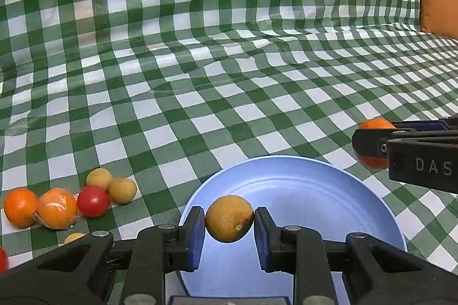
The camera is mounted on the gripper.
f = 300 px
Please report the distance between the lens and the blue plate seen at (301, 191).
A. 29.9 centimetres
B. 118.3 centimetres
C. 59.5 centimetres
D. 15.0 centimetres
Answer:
A
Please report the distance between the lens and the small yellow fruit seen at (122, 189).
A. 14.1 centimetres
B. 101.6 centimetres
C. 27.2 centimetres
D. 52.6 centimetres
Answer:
C
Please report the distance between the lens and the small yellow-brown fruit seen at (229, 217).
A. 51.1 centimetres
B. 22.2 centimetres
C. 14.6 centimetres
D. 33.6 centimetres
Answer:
C
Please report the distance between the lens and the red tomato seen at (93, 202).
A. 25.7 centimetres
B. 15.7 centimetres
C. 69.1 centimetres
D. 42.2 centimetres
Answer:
A
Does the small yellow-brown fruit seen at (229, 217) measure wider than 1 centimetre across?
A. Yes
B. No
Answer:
A
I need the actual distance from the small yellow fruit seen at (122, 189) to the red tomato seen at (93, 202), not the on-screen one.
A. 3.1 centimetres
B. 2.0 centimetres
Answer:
A
